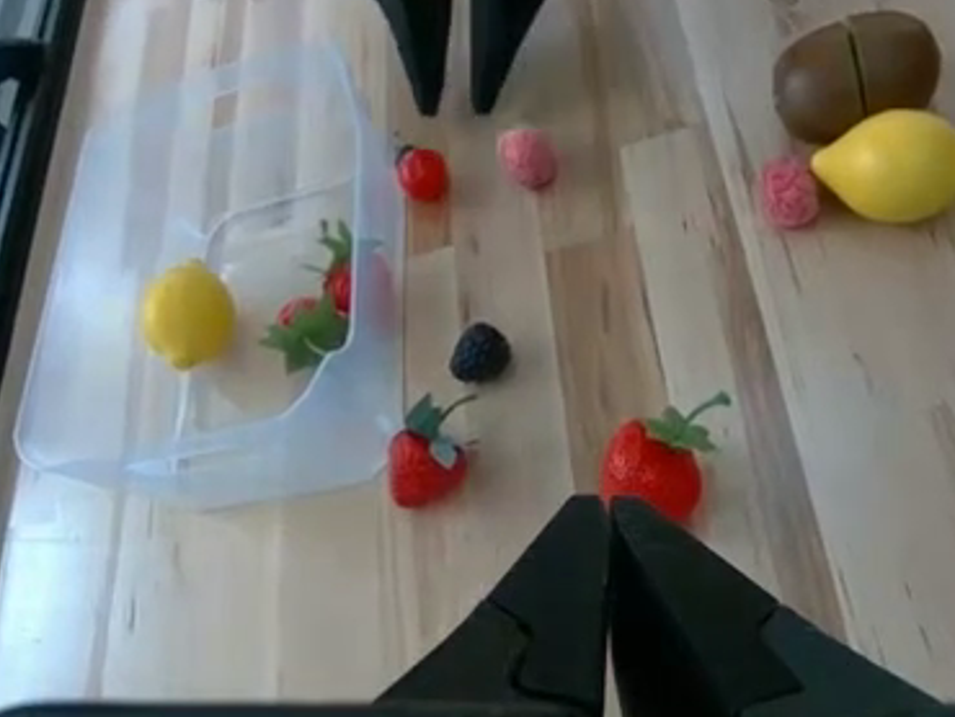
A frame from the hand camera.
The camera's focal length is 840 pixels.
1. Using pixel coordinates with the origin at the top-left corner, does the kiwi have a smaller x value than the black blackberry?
no
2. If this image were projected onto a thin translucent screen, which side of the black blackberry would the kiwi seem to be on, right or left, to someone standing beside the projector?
right
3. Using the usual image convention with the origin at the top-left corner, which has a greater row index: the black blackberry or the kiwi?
the black blackberry
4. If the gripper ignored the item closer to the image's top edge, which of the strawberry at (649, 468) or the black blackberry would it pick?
the strawberry
